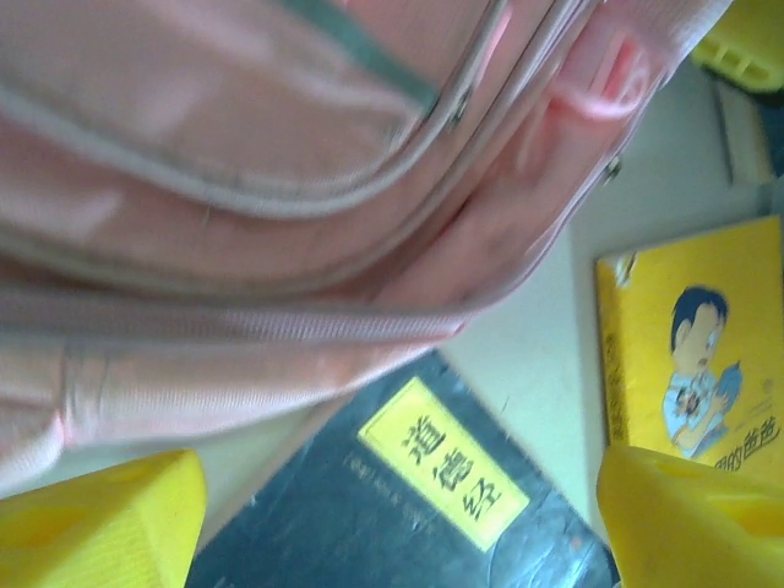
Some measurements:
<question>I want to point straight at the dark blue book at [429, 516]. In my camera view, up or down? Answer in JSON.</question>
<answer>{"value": "down"}</answer>
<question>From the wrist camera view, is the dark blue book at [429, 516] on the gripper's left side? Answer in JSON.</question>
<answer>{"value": false}</answer>
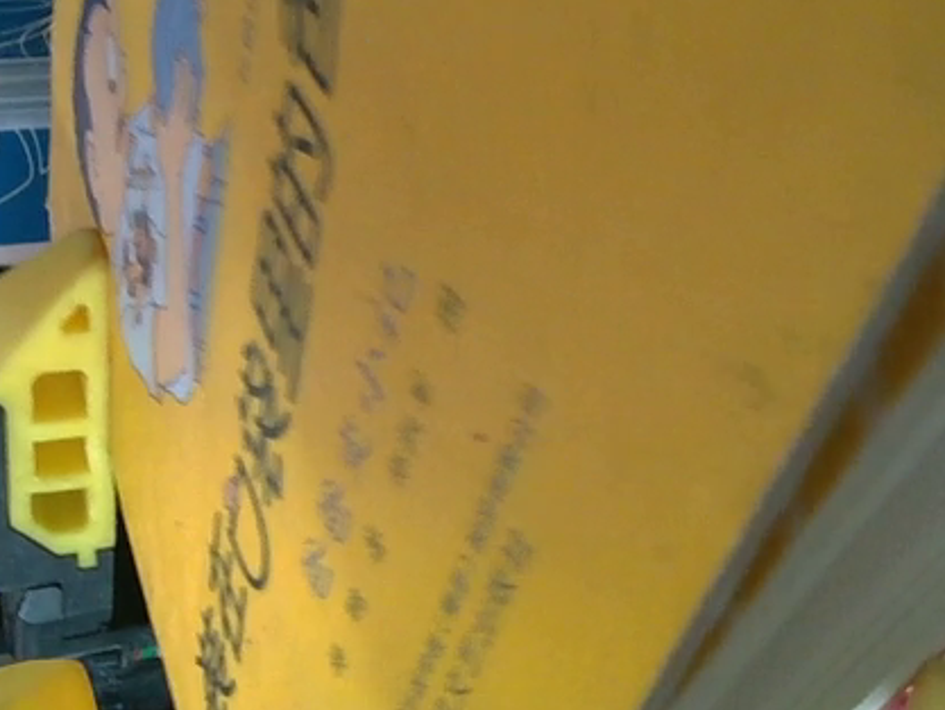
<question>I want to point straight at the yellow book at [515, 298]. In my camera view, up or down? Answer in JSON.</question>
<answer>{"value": "up"}</answer>
